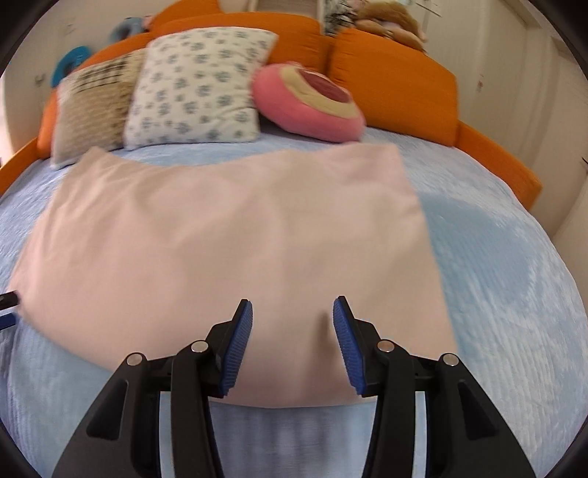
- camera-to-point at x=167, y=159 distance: 42.4 centimeters
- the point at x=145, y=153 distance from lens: 45.4 centimeters
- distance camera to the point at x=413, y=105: 65.0 centimeters
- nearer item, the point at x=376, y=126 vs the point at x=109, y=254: the point at x=109, y=254
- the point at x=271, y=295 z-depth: 13.5 centimeters
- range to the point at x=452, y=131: 69.3 centimeters
